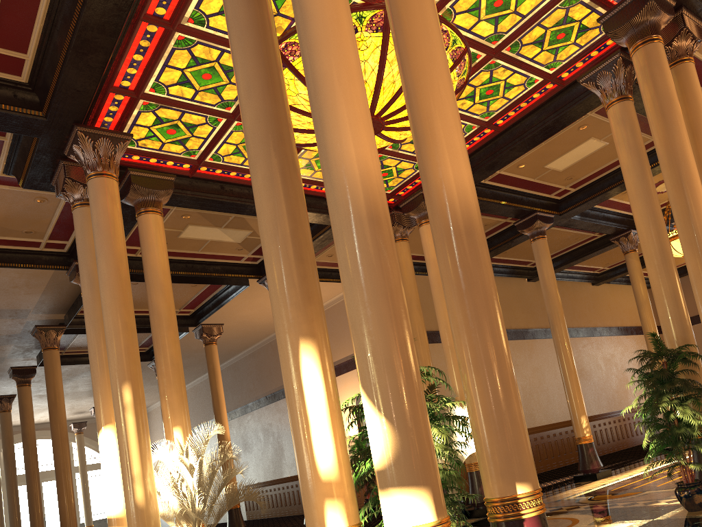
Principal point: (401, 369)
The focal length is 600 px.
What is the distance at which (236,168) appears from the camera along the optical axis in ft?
30.6

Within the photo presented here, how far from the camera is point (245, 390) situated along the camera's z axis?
22875 mm

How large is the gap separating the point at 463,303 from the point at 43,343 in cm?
1349

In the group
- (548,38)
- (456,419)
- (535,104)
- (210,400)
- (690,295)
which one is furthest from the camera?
(210,400)

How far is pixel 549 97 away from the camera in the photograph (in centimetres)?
903

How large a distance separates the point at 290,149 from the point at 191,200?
6026mm

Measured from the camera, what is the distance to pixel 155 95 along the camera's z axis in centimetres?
733

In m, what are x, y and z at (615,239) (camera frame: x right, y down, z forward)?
(5.80, -3.49, 16.00)

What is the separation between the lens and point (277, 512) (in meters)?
21.3

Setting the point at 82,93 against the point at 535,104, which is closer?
the point at 82,93

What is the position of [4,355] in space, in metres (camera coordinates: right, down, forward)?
(-11.31, -0.42, 17.11)

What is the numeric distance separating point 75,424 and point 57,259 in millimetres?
20381

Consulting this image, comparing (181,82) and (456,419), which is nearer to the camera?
(456,419)

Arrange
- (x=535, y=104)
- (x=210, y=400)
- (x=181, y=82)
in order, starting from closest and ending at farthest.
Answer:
(x=181, y=82)
(x=535, y=104)
(x=210, y=400)

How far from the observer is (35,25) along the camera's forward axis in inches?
235

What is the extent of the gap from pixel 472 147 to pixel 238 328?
11.4 meters

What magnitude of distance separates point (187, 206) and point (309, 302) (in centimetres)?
677

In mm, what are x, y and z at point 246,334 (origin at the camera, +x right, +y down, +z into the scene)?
(-5173, -1200, 20285)

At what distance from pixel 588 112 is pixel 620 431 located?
13651mm

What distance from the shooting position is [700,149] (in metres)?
7.23

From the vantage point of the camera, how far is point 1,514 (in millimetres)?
22825

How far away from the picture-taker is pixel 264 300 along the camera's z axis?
16933 millimetres

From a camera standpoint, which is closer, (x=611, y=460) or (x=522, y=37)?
(x=522, y=37)
